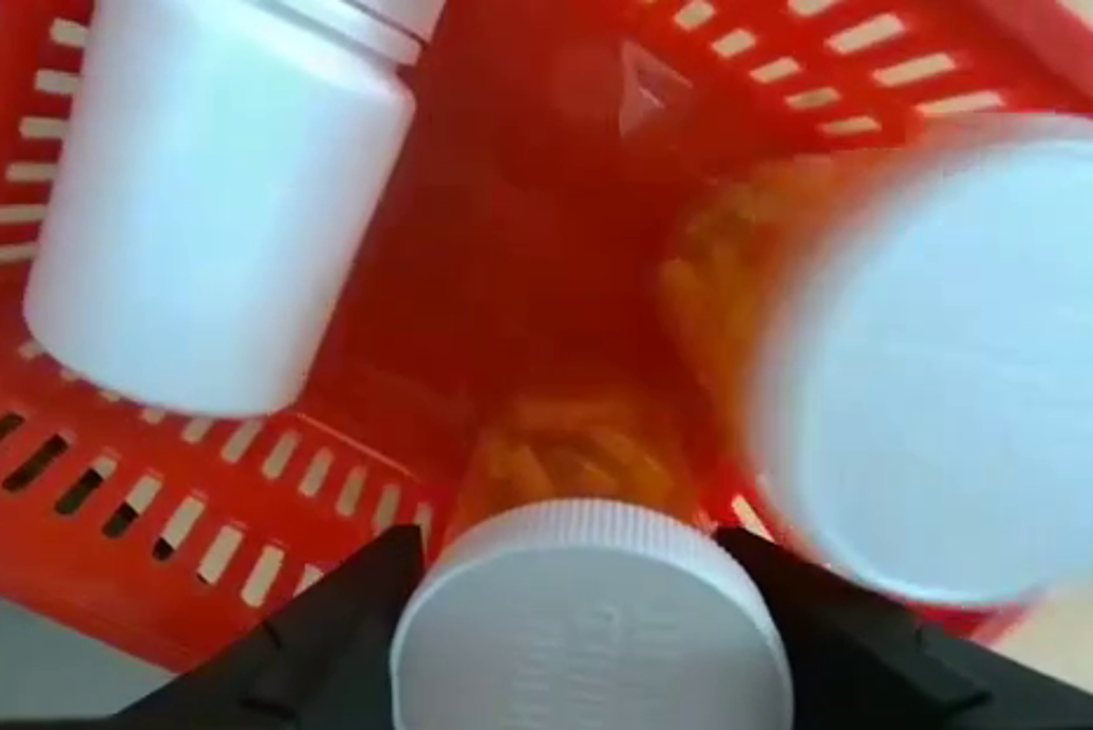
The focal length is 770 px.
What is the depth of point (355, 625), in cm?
7.5
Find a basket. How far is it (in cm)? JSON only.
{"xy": [97, 447], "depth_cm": 11.3}
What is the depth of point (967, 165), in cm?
6.3
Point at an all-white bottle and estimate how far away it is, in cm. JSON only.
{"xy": [223, 188], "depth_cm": 8.9}
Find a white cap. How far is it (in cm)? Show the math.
Position in the image: (587, 684)
Edges: (390, 672), (789, 672)
Size in pixels = 789 - 390 = 399 px
Physical size: about 4.1 cm
Depth = focal length * physical size / size in pixels = 770 * 4.1 / 399 = 7.9 cm
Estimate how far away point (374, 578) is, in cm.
8.7
